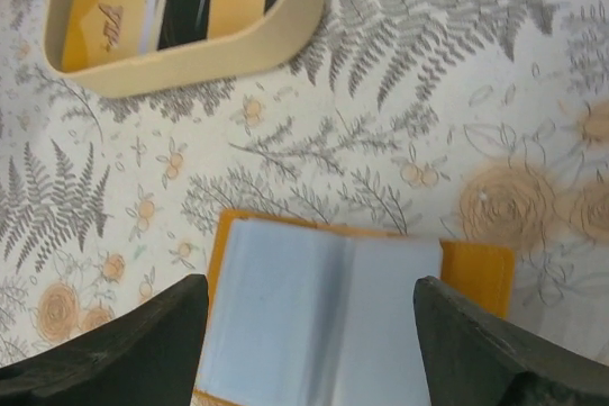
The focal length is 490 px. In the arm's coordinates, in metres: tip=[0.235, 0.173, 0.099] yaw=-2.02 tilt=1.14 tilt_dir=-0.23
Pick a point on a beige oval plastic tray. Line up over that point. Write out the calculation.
Beige oval plastic tray: pixel (243, 53)
Where the gripper would land: (379, 301)
Offset right in the image ~ -0.070 m
Offset up in the image ~ 0.134 m
Image right, in the arm's axes = (cos(yaw), sin(yaw)) = (cos(-2.02), sin(-2.02)) = (-0.434, -0.901)
Image up, in the arm's axes = (-sin(yaw), cos(yaw)) = (0.901, -0.434)
Move = offset right * image right + offset up * image up = -0.070 * (-0.434, -0.901) + 0.134 * (0.901, -0.434) = (0.151, 0.005) m
Target = tip + move = (0.235, 0.173) + (0.151, 0.005) = (0.386, 0.178) m
Length of the move = sqrt(0.151**2 + 0.005**2) = 0.151 m
Lined up already (within 0.02 m)? 0.151 >= 0.02, so no
